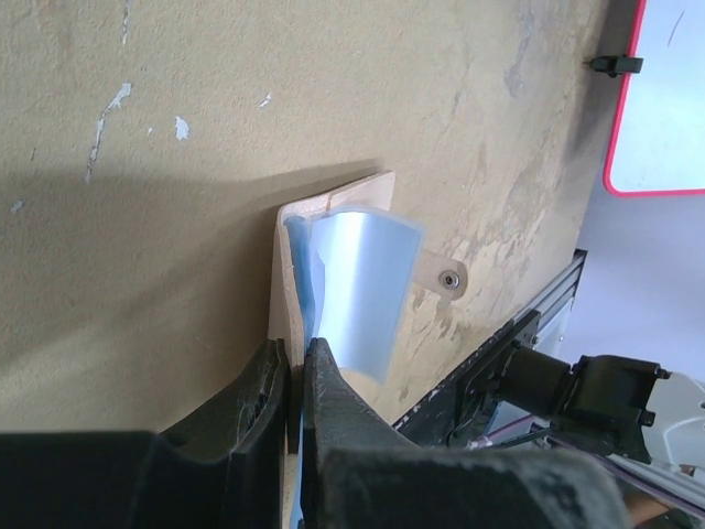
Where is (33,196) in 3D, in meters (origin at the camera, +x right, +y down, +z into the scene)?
(-0.084, -0.018, 0.119)

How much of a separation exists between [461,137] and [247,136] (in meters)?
0.175

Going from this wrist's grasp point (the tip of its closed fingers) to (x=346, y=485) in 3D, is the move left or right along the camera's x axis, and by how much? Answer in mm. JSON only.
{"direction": "right", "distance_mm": 17}

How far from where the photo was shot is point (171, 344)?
0.559ft

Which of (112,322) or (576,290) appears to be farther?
(576,290)

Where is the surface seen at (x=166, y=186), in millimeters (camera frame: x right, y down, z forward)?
(-60, -25, 150)

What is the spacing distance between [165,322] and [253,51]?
100 millimetres

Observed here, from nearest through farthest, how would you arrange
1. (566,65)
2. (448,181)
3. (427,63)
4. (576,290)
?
(427,63)
(448,181)
(566,65)
(576,290)

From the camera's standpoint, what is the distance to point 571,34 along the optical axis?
0.408 meters

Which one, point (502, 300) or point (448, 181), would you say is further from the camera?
point (502, 300)

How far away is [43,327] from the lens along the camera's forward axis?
131 millimetres

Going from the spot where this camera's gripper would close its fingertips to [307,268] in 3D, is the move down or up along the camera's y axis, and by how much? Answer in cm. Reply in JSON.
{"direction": "up", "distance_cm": 2.5}

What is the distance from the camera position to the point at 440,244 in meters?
0.329

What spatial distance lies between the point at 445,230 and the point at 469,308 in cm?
11.3

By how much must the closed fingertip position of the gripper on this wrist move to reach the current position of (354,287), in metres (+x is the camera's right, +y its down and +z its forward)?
(0.017, -0.016, 0.067)

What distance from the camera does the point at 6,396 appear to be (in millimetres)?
128

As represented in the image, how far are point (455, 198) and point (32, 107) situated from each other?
0.854ft

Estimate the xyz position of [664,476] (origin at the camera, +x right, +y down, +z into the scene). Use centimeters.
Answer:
(39.6, 27.0, 61.9)

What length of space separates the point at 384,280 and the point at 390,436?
0.136 m

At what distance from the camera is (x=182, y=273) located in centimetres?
16.5

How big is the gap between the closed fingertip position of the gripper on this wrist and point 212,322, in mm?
53

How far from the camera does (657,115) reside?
0.473m

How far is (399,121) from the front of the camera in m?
0.245

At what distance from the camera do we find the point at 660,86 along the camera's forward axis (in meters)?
0.463

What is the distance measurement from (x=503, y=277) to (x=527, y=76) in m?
0.185

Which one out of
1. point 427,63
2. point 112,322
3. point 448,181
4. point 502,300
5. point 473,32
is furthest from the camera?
point 502,300

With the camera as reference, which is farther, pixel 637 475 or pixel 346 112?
pixel 637 475
